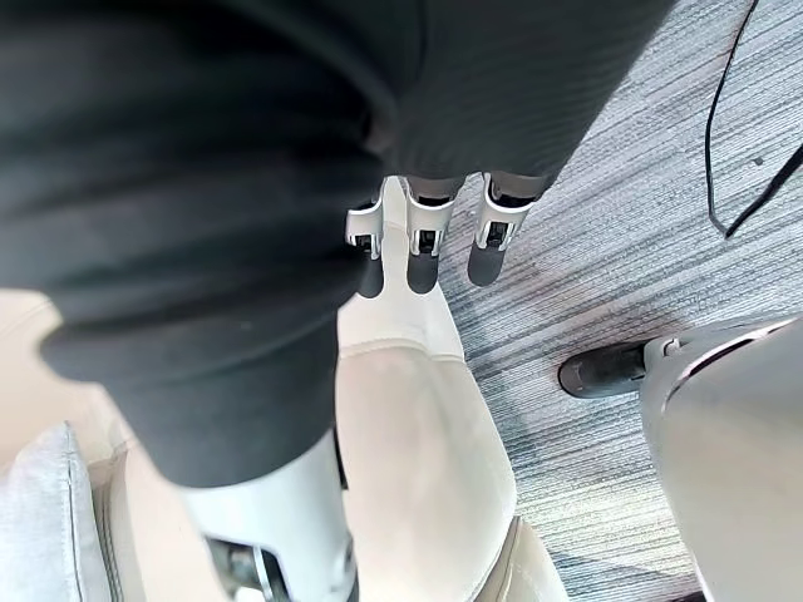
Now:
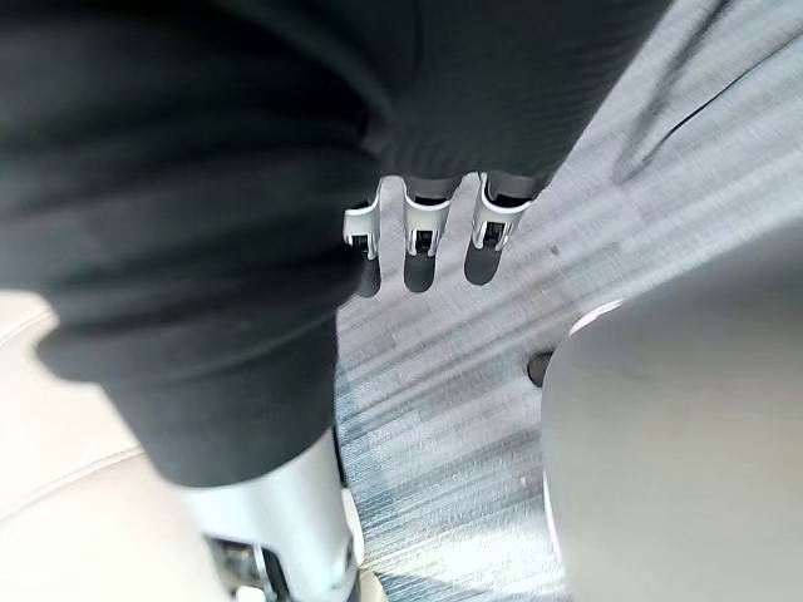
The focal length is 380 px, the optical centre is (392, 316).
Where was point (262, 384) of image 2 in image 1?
on the gripper
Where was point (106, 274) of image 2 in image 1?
on the gripper
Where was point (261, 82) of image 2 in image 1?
on the gripper
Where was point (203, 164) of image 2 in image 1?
on the gripper
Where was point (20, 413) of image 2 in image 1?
hidden
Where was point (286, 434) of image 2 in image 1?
on the gripper
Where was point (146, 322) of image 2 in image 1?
on the gripper
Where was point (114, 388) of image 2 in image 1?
on the gripper
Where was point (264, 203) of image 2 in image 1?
on the gripper
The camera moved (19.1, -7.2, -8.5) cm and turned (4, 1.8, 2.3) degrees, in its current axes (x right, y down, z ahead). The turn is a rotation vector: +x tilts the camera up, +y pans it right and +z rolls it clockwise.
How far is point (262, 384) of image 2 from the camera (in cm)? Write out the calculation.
In image 1: it moves with the camera, so can't triangulate
Depth ≈ 6.3 cm
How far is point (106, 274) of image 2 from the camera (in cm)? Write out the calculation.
In image 1: it moves with the camera, so can't triangulate
Depth ≈ 4.9 cm
